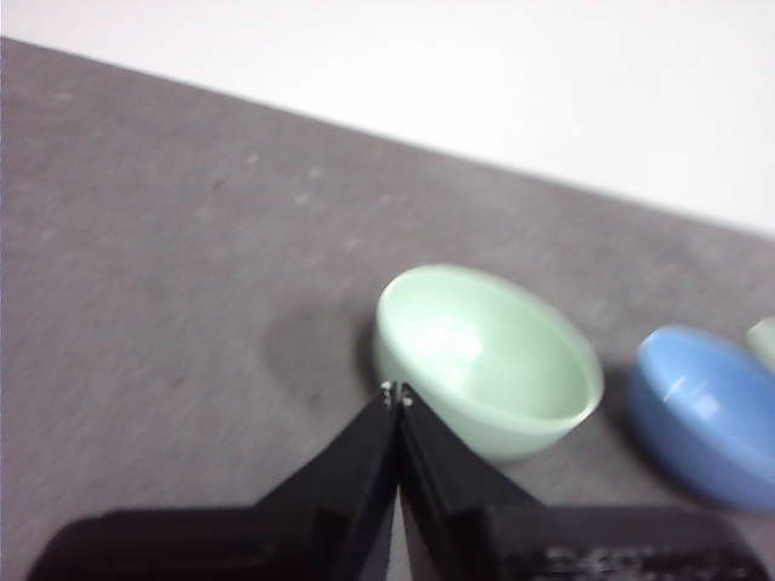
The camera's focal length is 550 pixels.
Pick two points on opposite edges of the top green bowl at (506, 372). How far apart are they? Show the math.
Physical size ≈ 13.0 cm
Edges: (391, 283), (573, 426)
Size in the image = sqrt((573 - 391)^2 + (426 - 283)^2) = 231 px
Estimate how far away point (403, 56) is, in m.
0.737
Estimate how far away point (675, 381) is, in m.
0.425
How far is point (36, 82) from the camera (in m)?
0.558
